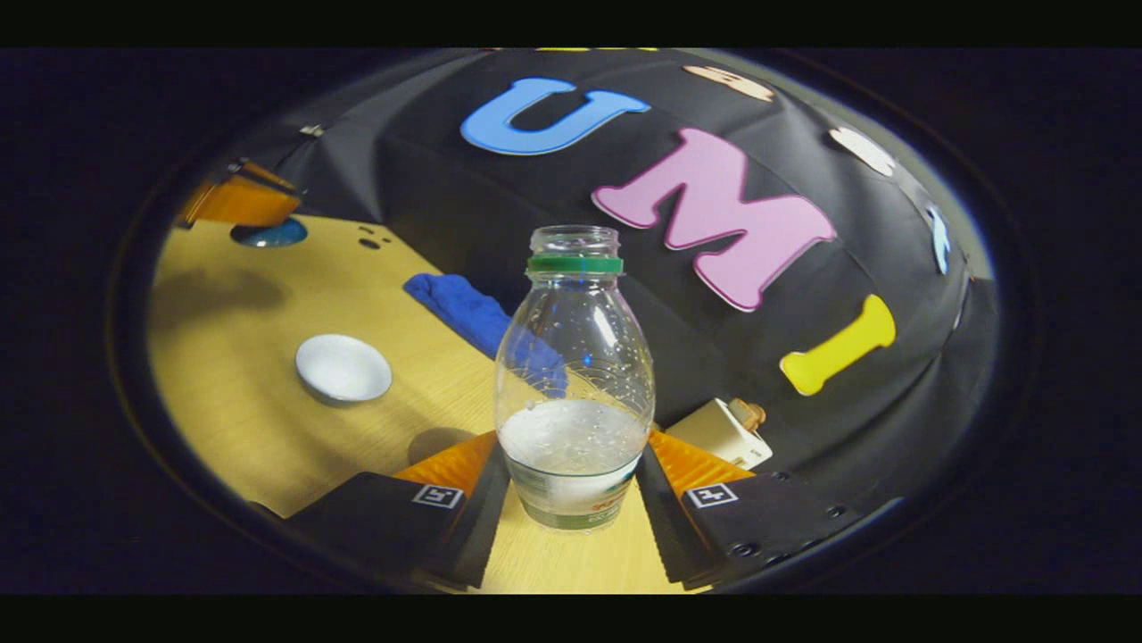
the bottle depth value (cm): 9.5
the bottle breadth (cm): 5.8
